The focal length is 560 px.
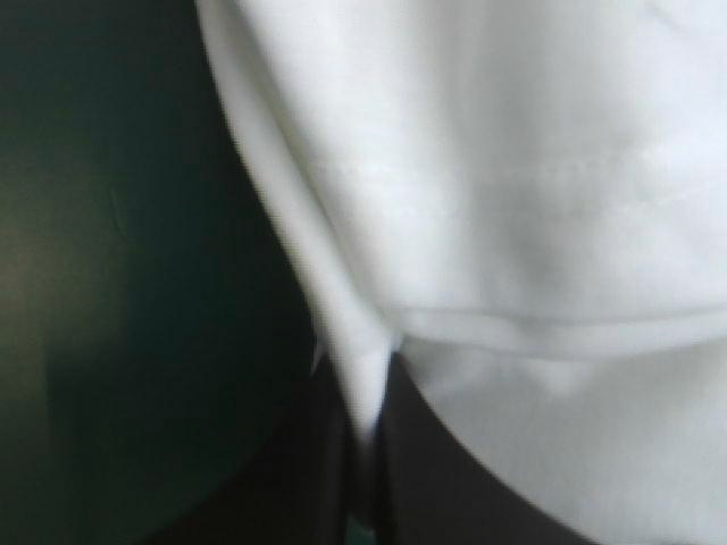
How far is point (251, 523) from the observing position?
6.2 cm

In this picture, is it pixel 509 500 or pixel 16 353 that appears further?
pixel 16 353

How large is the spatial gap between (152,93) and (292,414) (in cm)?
7.0

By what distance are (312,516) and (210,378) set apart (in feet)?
0.22

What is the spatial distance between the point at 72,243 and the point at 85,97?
1.17 inches

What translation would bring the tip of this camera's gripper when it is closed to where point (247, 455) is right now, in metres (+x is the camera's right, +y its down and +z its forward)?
(-0.027, 0.017, 0.009)

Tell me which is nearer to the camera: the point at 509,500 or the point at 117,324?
the point at 509,500

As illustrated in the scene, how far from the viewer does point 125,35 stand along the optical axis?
0.369ft

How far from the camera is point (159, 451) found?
125 millimetres

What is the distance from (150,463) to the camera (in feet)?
0.41

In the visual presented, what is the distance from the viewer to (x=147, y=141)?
0.380 ft

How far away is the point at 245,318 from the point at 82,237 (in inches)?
1.47

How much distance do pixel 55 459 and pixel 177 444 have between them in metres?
0.03

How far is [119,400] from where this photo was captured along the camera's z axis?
12.2 cm

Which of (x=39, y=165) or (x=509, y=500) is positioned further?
(x=39, y=165)

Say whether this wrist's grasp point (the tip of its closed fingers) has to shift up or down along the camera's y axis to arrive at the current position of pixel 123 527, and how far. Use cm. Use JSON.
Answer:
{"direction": "down", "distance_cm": 3.1}

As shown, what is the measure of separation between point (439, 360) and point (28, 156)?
0.09 meters

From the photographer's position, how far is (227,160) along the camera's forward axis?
11.9cm

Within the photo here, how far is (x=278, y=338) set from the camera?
126mm

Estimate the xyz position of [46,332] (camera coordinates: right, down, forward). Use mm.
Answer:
(-65, 18, 117)

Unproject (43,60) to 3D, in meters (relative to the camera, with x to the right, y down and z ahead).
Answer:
(-0.061, -0.036, 0.111)

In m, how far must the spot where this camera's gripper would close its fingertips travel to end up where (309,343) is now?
0.02

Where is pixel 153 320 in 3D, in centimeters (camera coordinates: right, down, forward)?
(-4.4, 1.6, 12.1)

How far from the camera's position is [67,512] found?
0.12 meters
